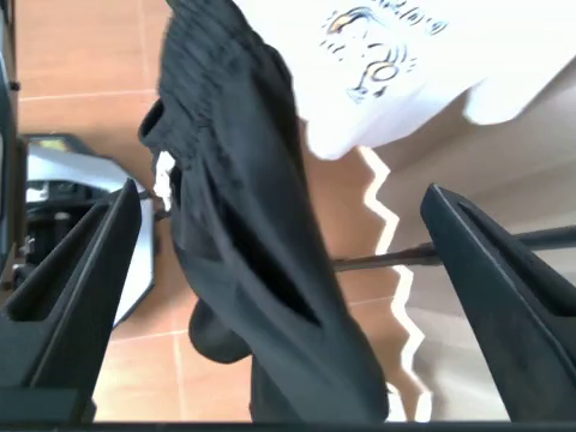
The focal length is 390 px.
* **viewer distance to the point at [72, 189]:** 98.5cm
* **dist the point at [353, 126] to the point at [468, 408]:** 83.0cm
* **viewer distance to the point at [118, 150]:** 121.2cm
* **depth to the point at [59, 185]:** 96.6cm
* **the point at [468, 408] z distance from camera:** 107.8cm
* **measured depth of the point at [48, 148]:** 96.3cm
